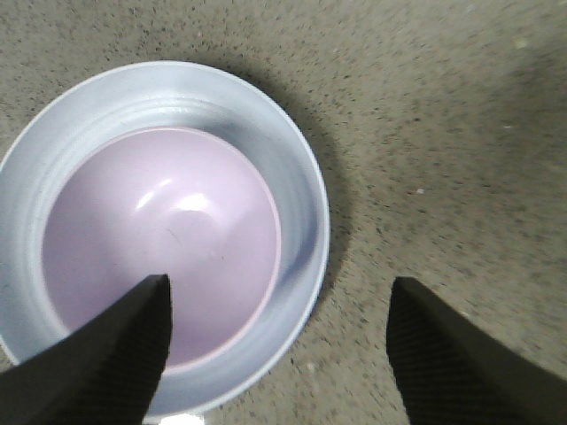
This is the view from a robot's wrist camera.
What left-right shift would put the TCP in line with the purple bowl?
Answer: 7.0 cm left
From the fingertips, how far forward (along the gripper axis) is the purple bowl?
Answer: 15.9 cm
